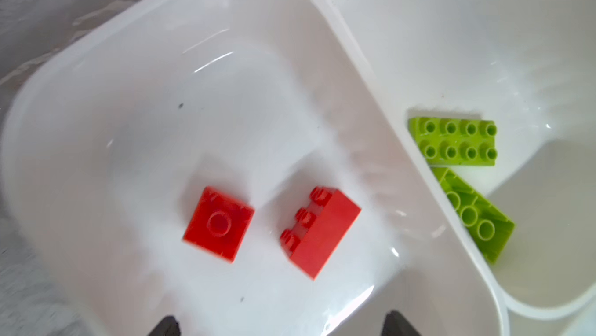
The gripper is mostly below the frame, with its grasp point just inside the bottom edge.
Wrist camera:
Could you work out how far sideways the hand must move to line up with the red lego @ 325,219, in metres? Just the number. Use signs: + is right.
+0.028

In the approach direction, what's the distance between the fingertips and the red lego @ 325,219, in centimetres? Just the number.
7.8

